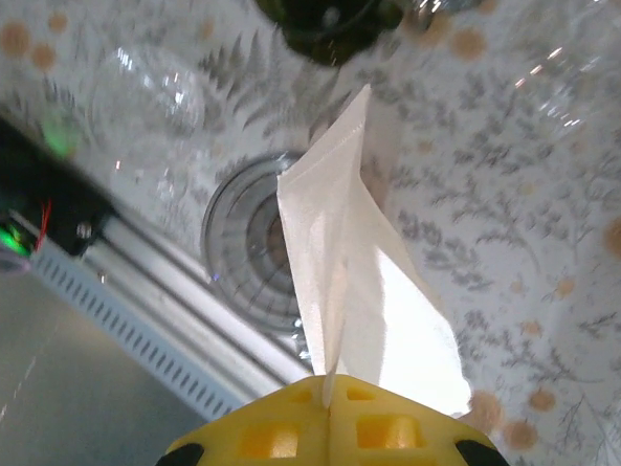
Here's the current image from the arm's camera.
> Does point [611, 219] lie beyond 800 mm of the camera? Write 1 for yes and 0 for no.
0
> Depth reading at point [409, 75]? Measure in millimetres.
374 mm.
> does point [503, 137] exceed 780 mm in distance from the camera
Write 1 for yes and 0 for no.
0
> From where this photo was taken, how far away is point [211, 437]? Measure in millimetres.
65 mm.
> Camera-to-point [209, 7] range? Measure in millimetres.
407 mm.
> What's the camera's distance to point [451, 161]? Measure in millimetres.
369 mm.
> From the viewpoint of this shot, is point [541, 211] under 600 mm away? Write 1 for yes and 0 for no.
1
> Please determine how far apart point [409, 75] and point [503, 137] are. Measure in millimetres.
101 mm.
